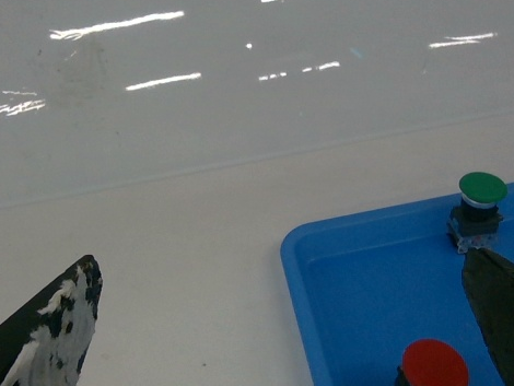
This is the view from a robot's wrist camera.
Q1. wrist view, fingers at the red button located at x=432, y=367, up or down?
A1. Down

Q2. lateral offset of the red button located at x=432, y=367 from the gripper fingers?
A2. 10.6 cm right

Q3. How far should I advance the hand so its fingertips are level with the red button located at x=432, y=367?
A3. About 9.4 cm

